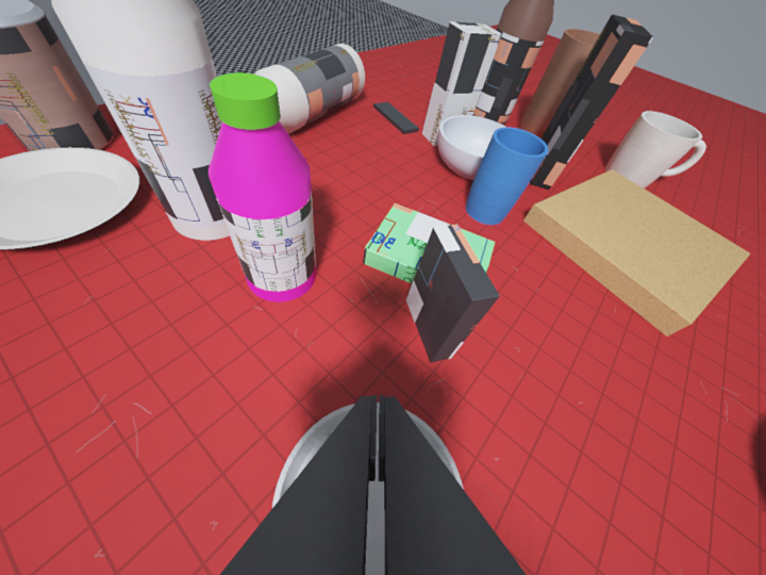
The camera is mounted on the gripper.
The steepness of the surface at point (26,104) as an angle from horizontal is 90°.
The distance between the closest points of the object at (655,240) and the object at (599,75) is 25 mm.
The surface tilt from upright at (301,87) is 37°.
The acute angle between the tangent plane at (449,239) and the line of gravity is 90°.
